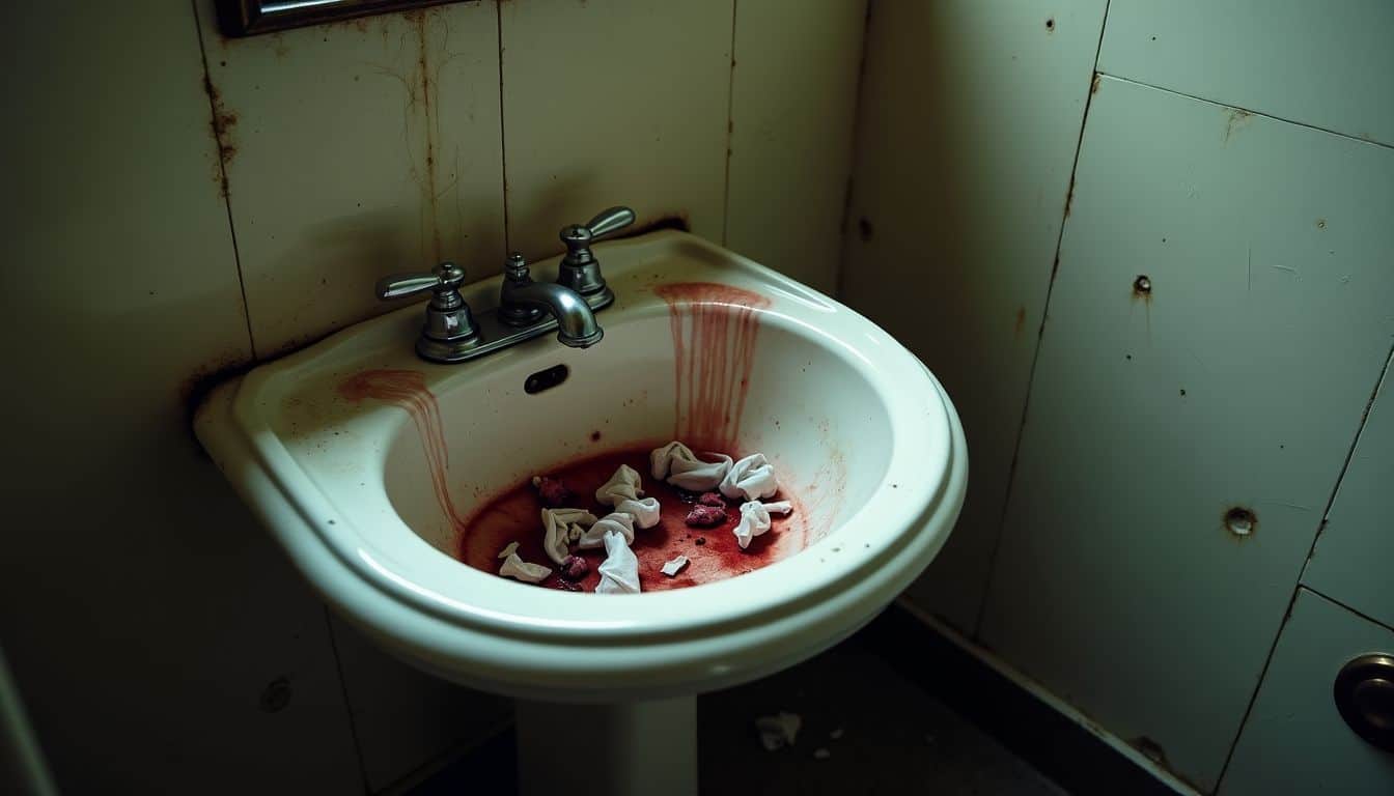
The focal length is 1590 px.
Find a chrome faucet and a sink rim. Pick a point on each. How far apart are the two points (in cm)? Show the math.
Chrome faucet: at (516, 300), depth ≈ 133.5 cm
Sink rim: at (616, 610), depth ≈ 104.9 cm
Difference in the image plane ≈ 24.3 cm
Depth difference = 133.5 − 104.9 = 28.6 cm
Straight-line distance = √(difference in the image plane² + depth difference²) = √(24.3² + 28.6²) = 37.5 cm
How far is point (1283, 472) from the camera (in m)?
1.436
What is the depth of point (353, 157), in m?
1.268
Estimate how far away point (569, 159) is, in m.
1.410
